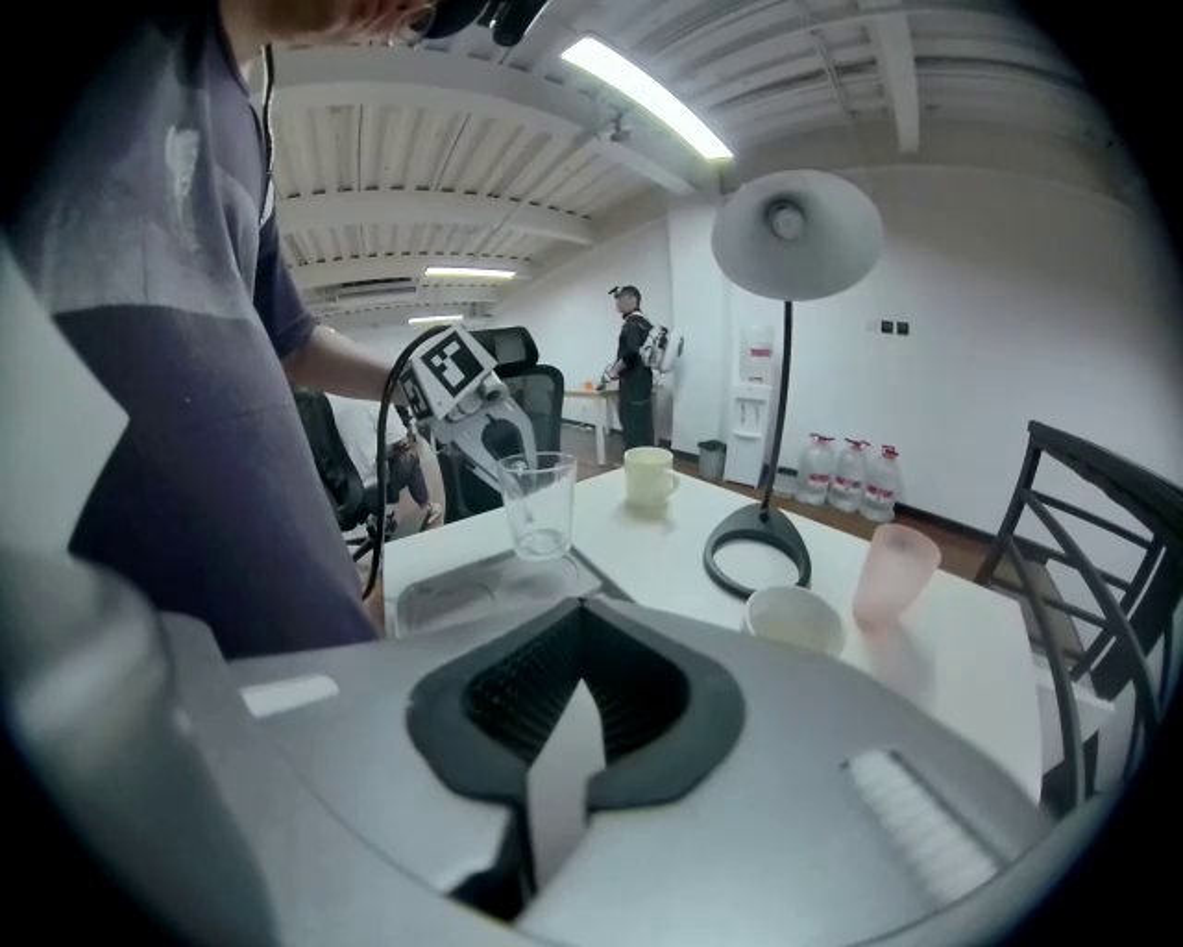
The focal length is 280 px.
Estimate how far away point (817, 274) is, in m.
0.175
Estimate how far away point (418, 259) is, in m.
3.089
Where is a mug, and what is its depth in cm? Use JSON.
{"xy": [651, 481], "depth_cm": 46.8}
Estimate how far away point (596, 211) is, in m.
2.741
